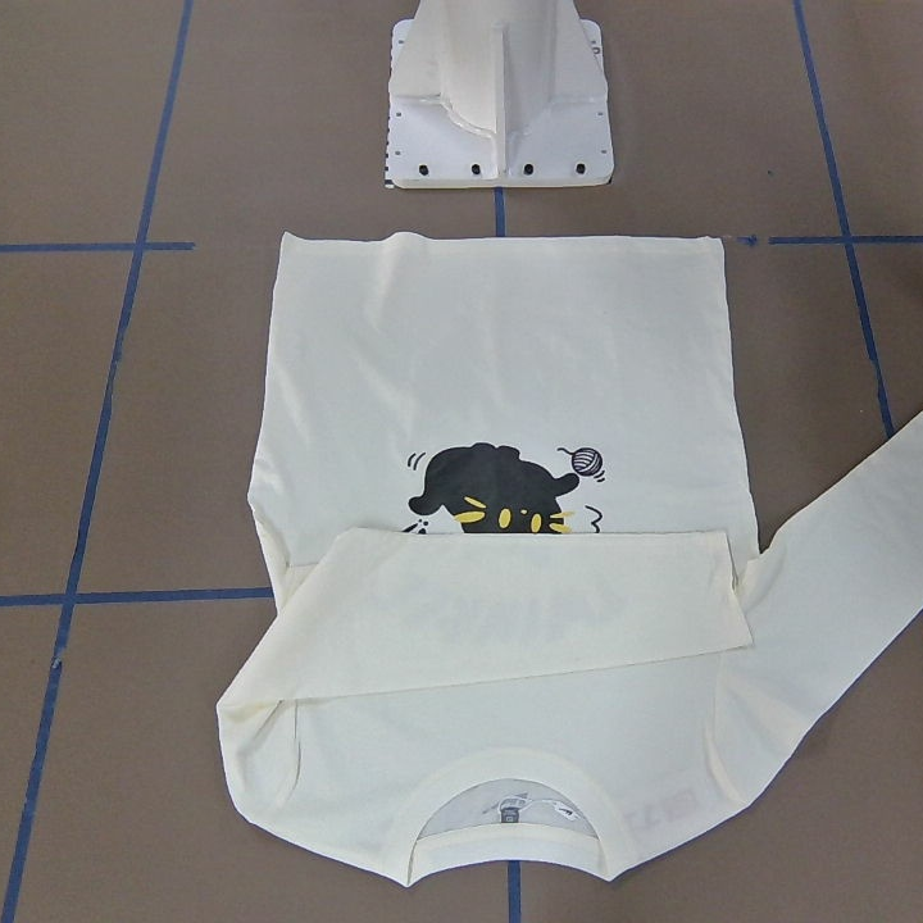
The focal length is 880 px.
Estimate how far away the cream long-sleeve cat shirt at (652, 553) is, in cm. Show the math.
Edges: (646, 867), (657, 239)
Actual size ≈ 64.7 cm
Size in the image = √((657 - 646)² + (867 - 239)²) = 628 px
Depth = focal length × actual size / size in the image = 880 × 64.7 / 628 = 90.7 cm
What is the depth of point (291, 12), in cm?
113.5
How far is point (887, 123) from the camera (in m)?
1.103
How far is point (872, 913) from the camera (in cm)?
72.9
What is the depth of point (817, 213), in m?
1.038
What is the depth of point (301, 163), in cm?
102.9
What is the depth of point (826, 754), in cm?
78.2
